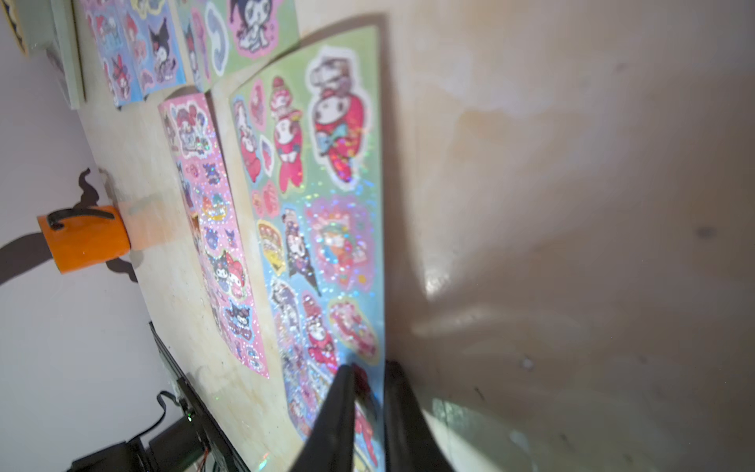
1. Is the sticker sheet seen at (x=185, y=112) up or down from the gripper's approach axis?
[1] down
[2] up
2
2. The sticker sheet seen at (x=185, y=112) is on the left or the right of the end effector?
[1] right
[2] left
2
